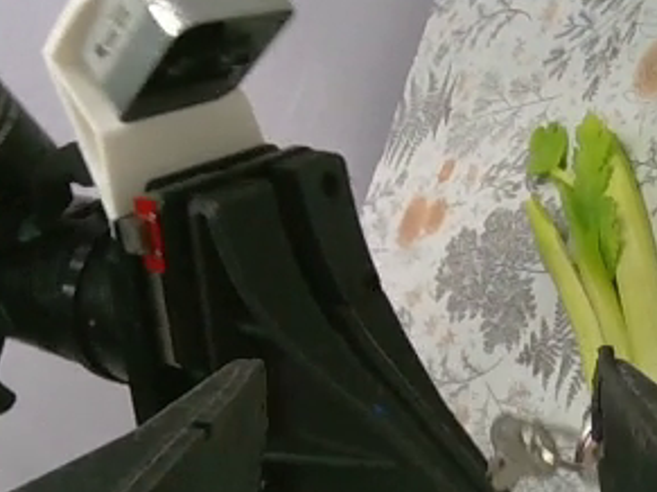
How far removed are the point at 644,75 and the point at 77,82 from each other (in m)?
0.37

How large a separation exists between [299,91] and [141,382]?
64.0 cm

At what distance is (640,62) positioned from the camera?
50.6cm

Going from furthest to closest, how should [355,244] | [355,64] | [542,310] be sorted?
[355,64], [542,310], [355,244]

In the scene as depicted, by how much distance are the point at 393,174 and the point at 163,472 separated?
0.71 metres

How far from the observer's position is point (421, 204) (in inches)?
28.42

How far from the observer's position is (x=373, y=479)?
9.66 inches

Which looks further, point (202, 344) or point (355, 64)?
point (355, 64)

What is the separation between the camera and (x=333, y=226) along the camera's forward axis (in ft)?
0.84

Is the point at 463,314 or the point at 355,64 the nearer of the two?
the point at 463,314

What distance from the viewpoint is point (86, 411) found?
82.3 cm

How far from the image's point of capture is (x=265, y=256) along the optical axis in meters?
0.24

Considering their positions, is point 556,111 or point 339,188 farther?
point 556,111

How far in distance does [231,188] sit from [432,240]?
1.495ft

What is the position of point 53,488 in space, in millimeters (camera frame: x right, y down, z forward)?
(-28, 25, 94)

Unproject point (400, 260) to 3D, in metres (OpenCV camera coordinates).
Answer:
(0.060, 0.012, 0.722)

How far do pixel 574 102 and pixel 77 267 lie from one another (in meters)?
0.38

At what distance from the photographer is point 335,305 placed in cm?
25.1

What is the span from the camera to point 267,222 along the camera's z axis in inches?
9.41

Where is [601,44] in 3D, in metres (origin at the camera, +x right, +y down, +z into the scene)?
(0.174, -0.129, 0.551)

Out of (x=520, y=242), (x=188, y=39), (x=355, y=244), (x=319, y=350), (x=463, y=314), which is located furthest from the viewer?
(x=463, y=314)

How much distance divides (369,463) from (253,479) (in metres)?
0.11

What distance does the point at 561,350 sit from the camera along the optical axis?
48.7 cm
